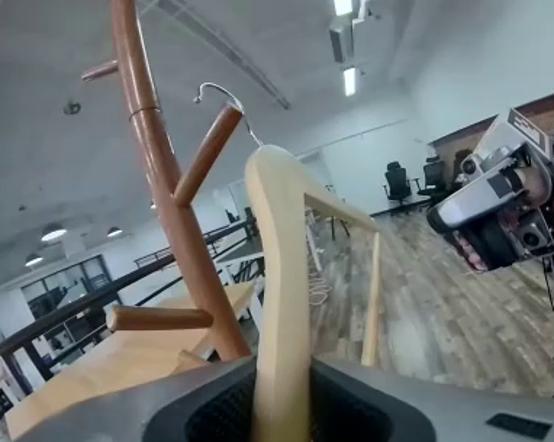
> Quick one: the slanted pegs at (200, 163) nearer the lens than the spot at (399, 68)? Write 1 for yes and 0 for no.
1
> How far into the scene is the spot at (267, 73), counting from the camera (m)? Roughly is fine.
The camera is 3.64 meters from the spot at (267, 73).
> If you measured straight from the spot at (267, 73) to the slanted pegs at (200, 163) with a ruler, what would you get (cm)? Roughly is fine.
I get 438 centimeters.
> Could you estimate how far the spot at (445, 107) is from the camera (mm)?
Close to 3091 millimeters.
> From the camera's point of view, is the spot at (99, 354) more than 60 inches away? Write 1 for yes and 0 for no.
0
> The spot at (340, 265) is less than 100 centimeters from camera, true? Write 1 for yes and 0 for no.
0
